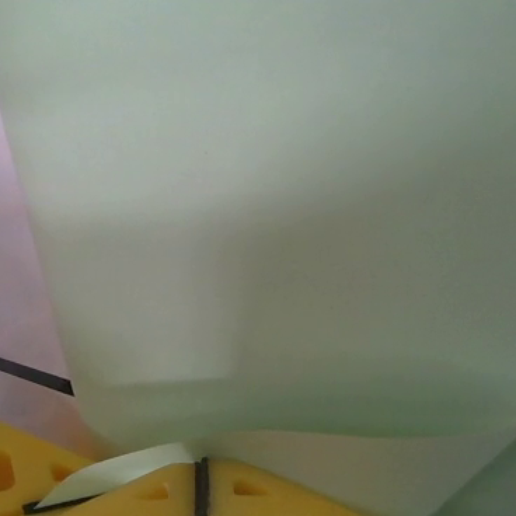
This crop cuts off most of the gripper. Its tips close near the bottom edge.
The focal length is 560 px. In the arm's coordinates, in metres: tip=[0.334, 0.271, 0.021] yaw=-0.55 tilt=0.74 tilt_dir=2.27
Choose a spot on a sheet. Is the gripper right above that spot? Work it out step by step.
Sheet: at (303, 185)
Going straight down, the gripper lands at: (235, 469)
Error right in the image ≈ 0.013 m
Error up in the image ≈ 0.051 m
Image right, in the arm's axes = (cos(yaw), sin(yaw)) = (cos(-0.55), sin(-0.55)) = (0.853, -0.523)
Image up, in the arm's axes = (-sin(yaw), cos(yaw)) = (0.523, 0.853)
Move = error right * image right + error up * image up = 0.013 * (0.853, -0.523) + 0.051 * (0.523, 0.853) = (0.038, 0.037) m
Target = tip + move = (0.334, 0.271) + (0.038, 0.037) = (0.372, 0.308) m
Distance to move = sqrt(0.038^2 + 0.037^2) = 0.053 m
Lined up (within 0.02 m)? 0.053 >= 0.02, so no
